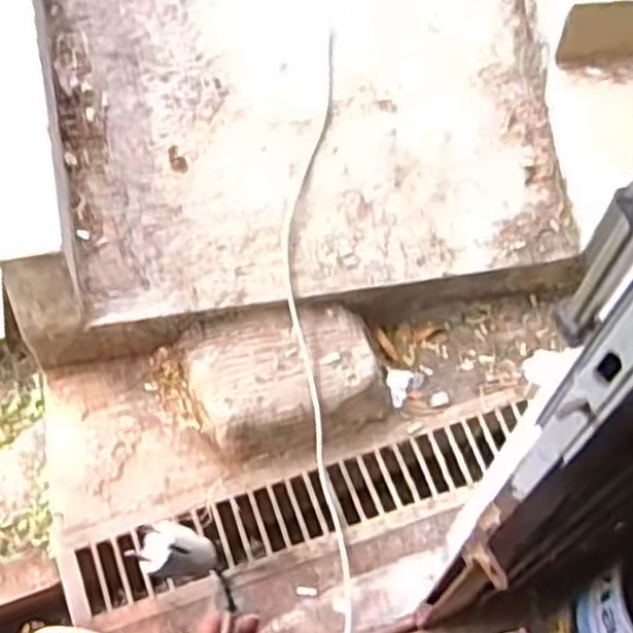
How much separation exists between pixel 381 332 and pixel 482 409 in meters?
0.289

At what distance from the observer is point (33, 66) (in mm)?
1606

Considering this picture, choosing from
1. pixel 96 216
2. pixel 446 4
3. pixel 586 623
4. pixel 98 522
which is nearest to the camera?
pixel 586 623

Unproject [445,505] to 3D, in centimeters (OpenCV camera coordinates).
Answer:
(27.3, 40.4, 157.4)

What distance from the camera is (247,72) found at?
1.804 m

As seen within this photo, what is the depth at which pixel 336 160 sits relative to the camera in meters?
1.802

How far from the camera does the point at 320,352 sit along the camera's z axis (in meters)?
1.659

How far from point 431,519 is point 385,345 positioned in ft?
1.378

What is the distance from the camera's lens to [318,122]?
181.1cm

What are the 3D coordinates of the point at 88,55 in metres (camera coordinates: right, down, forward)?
(-0.508, -0.571, 1.779)

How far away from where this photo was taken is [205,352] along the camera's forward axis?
5.461 feet

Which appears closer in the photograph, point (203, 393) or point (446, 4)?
point (203, 393)

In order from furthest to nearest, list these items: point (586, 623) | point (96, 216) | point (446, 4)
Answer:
point (446, 4) > point (96, 216) > point (586, 623)

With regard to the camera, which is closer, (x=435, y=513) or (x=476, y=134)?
(x=435, y=513)

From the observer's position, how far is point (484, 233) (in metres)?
1.774

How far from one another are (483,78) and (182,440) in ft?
3.563

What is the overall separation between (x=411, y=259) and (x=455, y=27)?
0.566 m

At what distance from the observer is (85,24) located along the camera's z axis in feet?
5.922

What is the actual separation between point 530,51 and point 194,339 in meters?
1.038

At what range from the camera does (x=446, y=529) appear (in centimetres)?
154.0

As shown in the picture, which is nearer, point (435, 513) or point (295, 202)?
point (435, 513)

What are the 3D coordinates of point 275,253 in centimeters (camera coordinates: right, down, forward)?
(-9.1, -13.2, 170.2)

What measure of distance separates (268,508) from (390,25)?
114.1 centimetres
